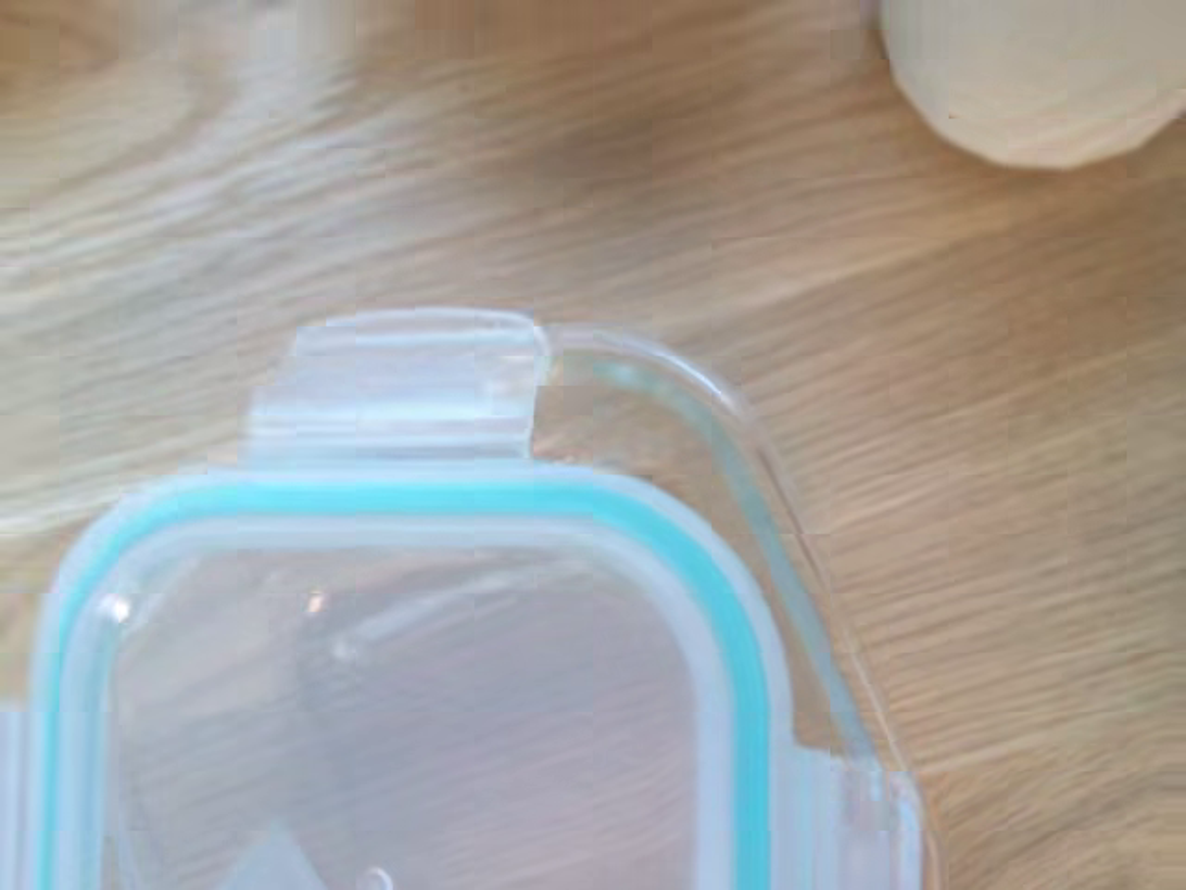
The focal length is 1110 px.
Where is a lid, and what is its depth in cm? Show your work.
Location: (484, 635)
Endpoints: (50, 599), (810, 599)
Apparent size = 810 - 50 = 760 px
Actual size ≈ 17.2 cm
Depth = focal length · actual size / apparent size = 1110 · 17.2 / 760 = 25.1 cm
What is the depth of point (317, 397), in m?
0.255
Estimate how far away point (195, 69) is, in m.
0.270
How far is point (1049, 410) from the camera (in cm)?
23.5
